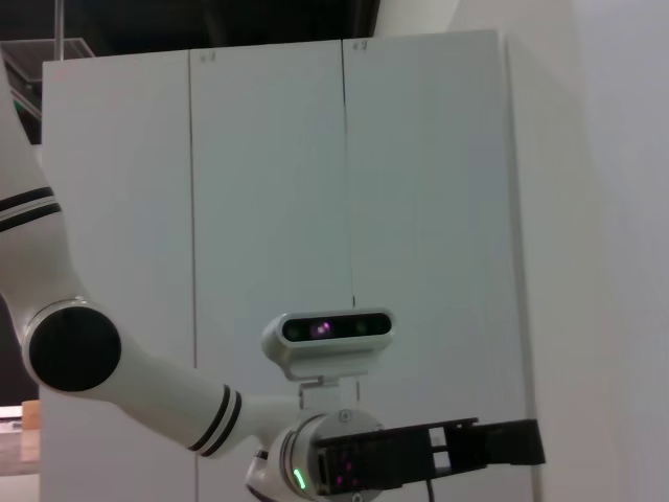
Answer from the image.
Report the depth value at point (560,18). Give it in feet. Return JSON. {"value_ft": 3.4}
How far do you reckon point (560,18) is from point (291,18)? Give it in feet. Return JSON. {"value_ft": 10.4}
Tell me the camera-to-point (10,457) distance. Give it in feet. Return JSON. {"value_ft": 9.9}
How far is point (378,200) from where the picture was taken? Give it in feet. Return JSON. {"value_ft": 4.4}
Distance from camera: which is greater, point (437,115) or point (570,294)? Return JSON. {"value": "point (437,115)"}
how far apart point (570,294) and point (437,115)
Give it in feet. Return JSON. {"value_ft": 1.6}
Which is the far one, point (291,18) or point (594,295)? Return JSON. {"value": "point (291,18)"}
